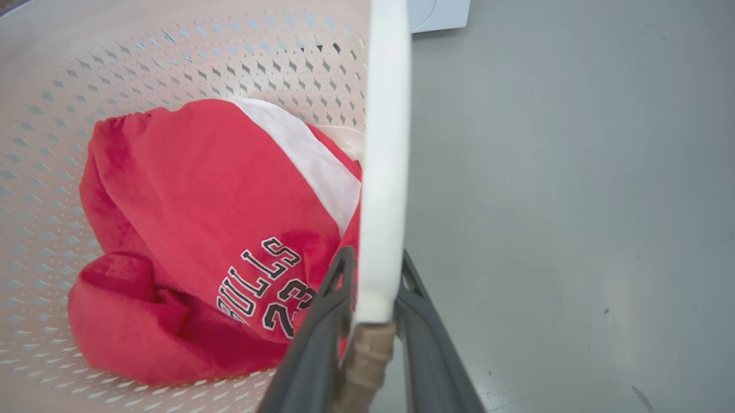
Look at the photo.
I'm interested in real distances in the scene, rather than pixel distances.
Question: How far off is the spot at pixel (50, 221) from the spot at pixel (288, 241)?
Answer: Estimated: 18.9 centimeters.

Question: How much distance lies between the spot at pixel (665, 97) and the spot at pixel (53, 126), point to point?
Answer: Around 44.3 centimeters, point to point.

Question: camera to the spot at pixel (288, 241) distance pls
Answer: It's 15.1 centimeters away.

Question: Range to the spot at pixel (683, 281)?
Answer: 17.2 centimeters.

